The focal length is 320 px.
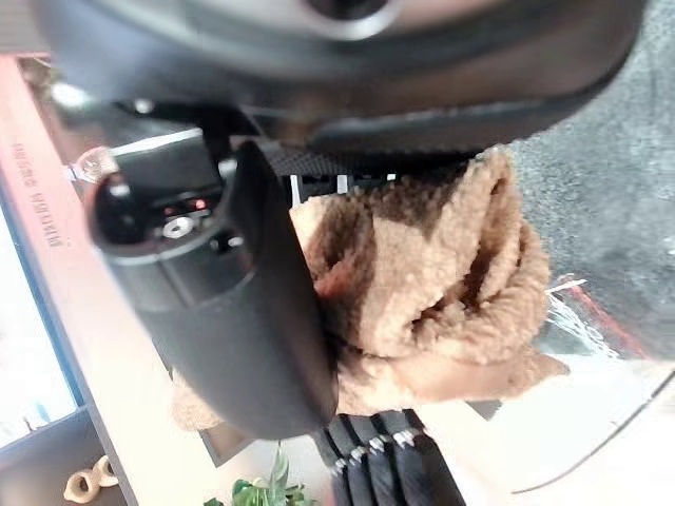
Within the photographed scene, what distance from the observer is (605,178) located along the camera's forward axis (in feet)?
1.559

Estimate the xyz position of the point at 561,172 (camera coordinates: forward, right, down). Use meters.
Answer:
(0.514, 0.366, -0.146)

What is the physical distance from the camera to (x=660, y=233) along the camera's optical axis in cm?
44.6

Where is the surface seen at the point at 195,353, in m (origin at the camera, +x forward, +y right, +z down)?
(0.067, -0.029, 0.019)

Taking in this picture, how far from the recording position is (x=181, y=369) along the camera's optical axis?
72 mm

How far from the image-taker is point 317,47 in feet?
0.134

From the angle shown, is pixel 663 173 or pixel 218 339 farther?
pixel 663 173

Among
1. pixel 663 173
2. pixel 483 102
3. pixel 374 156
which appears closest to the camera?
pixel 483 102

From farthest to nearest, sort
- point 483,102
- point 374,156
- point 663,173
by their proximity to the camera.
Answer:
1. point 663,173
2. point 374,156
3. point 483,102

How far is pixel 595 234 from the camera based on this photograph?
19.89 inches

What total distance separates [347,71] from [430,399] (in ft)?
0.240

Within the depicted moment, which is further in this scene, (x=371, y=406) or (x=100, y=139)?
(x=371, y=406)

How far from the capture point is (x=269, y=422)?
85 millimetres

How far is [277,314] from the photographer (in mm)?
67

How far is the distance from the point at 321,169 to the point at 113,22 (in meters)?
0.044

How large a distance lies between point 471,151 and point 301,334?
0.055 meters

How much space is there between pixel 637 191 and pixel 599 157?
0.070 metres

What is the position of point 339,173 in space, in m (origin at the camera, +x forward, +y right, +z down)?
(0.078, 0.001, -0.022)

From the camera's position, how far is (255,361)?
7.1 centimetres

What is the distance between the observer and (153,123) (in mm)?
52

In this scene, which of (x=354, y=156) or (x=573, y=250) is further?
(x=573, y=250)

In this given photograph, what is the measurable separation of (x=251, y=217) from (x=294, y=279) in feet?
0.061
